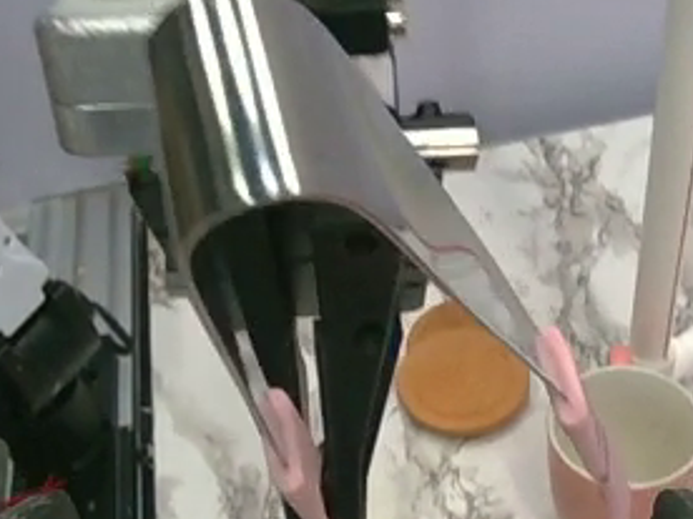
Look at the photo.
What depth would a depth sensor at the camera report for pixel (465, 485)?
Answer: Close to 61.6 centimetres.
So is pixel (510, 362) further from the camera than 100 centimetres, would you say? Yes or no?
Answer: No
What's the camera depth reading for pixel (274, 294)?
Answer: It's about 23.0 centimetres away.
If I drew a straight line from pixel (581, 209) to pixel (23, 455), how long would it be?
Answer: Best guess: 45.8 centimetres.
is pixel (581, 209) further away than 200 centimetres from cam
Yes or no?
Answer: No
